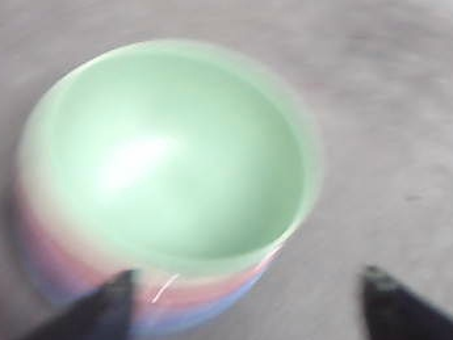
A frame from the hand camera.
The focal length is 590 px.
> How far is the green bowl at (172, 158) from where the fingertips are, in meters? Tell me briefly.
I'd put it at 0.206 m.
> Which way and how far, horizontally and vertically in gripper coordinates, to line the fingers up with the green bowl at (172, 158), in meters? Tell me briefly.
It's 0.043 m left and 0.039 m down.
